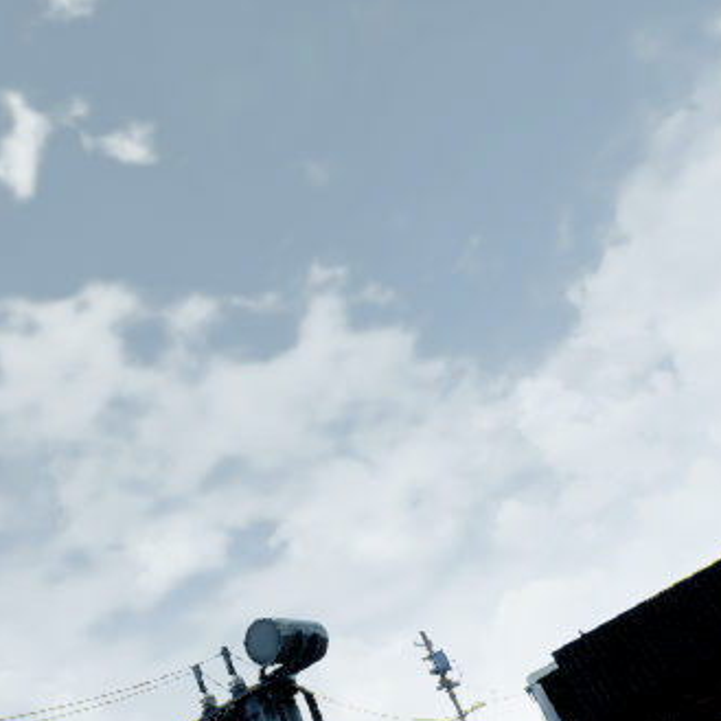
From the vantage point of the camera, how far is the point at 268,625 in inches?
490

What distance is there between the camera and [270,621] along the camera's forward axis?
12457 millimetres

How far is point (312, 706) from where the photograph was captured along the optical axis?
12.4m

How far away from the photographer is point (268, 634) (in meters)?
12.4

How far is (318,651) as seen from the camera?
13.1 metres
